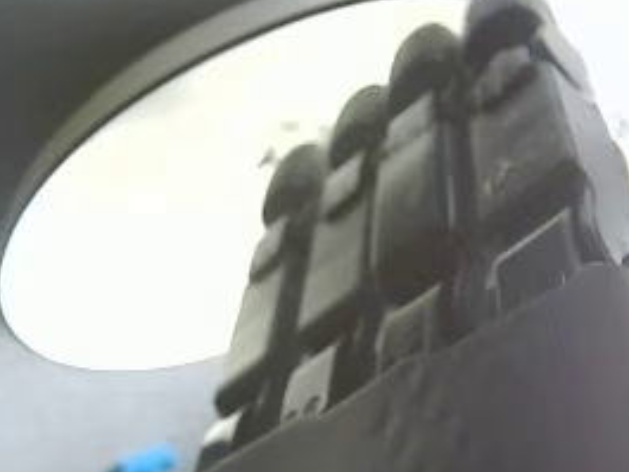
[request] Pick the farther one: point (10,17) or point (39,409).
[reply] Point (39,409).
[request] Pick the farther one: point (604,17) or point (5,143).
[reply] Point (604,17).
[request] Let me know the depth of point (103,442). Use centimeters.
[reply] 43.5 cm.
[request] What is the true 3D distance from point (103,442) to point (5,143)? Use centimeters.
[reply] 27.5 cm.
